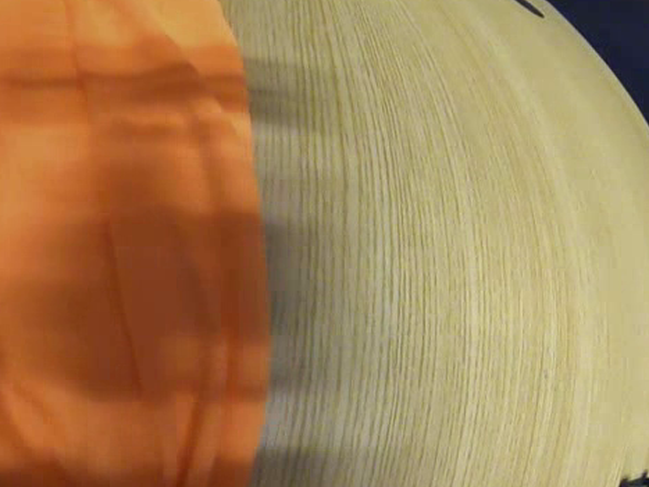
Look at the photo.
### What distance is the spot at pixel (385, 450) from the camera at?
13 centimetres

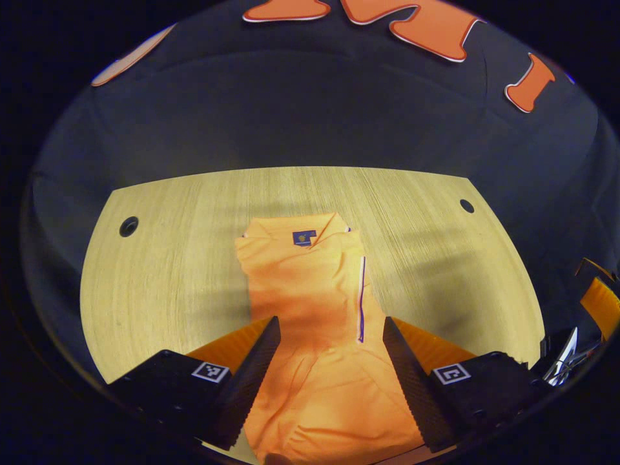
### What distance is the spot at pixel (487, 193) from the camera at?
56 centimetres

